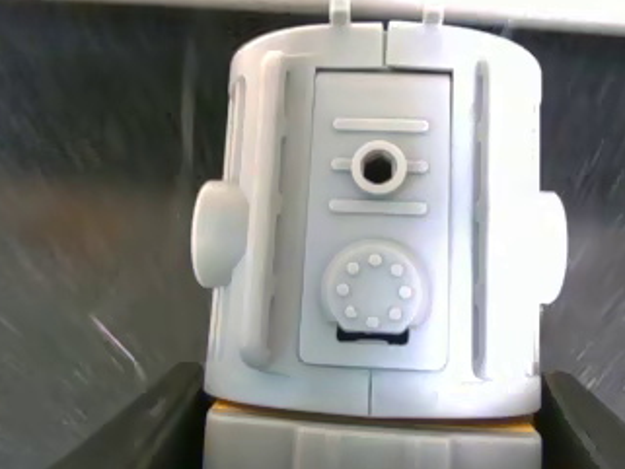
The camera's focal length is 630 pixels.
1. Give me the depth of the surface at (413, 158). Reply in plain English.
The estimated depth of the surface at (413, 158) from the camera is 3.2 inches.
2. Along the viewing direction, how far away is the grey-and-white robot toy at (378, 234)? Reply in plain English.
Along the camera's viewing axis, the grey-and-white robot toy at (378, 234) is 3.2 inches out.
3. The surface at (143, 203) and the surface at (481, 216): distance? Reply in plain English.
From the surface at (143, 203) to the surface at (481, 216) it is 6.4 inches.
